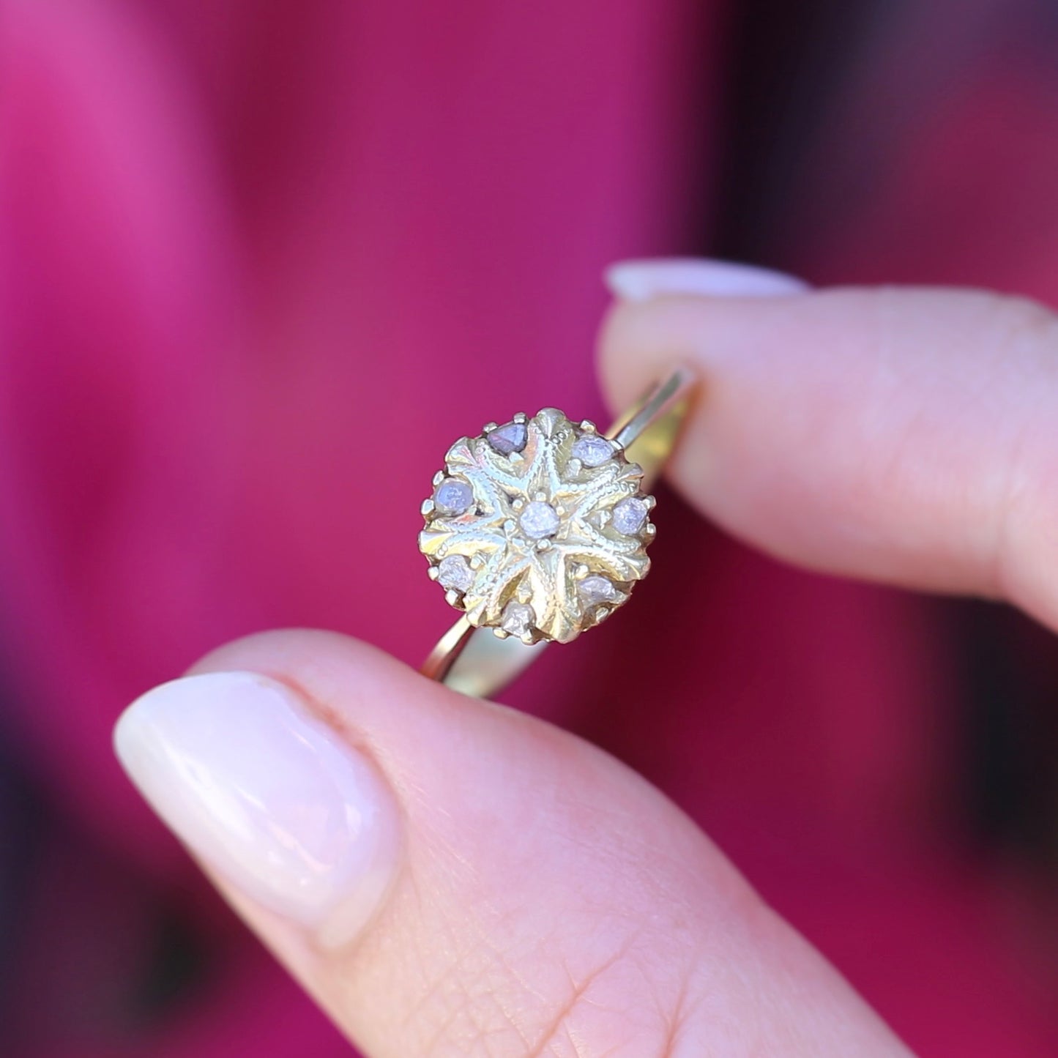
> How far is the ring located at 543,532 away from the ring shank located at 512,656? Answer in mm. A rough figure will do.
Straight line: 19 mm.
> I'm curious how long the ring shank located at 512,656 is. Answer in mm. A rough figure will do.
Somewhere around 21 mm.
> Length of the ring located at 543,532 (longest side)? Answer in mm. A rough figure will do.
Estimated 17 mm.
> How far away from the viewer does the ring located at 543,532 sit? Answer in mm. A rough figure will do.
About 71 mm from the camera.
